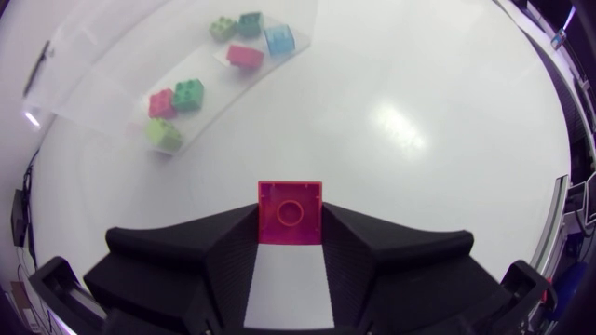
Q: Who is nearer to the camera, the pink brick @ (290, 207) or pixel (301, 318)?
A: Between the pink brick @ (290, 207) and pixel (301, 318), the one that comes first in depth is the pink brick @ (290, 207).
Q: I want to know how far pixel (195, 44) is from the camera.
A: The camera is separated from pixel (195, 44) by 16.9 centimetres.
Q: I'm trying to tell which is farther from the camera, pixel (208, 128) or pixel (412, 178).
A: As for pixel (208, 128) and pixel (412, 178), the farther away is pixel (208, 128).
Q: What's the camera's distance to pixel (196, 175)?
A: The distance from the camera to pixel (196, 175) is 20.5 centimetres.
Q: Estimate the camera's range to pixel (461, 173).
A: The picture puts pixel (461, 173) at a depth of 17.7 centimetres.
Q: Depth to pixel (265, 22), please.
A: Relative to the camera, pixel (265, 22) sits at a depth of 16.9 centimetres.
